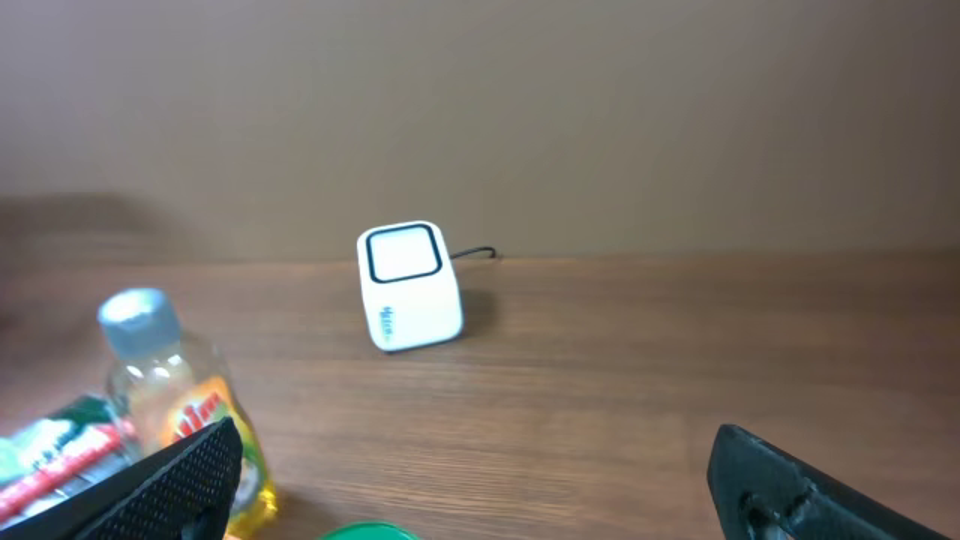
Operator: If we only count the gripper's forward direction, how far is the white scanner from the fingertips?
Robot: around 35.7 cm
